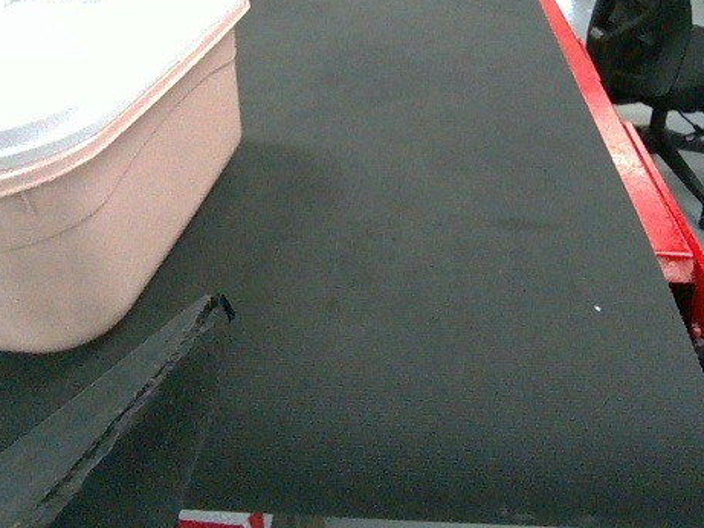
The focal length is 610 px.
remaining TCP advance to the white lid?
1: 9 inches
2: 5 inches
3: 37 inches
4: 19 inches
1: 9 inches

Is the gripper currently to the right of the white lid, so that it must move left?
1: Yes
2: No
1: Yes

my fingertips and the pale pink box, less than 8 inches apart?
1: No
2: Yes
1: No

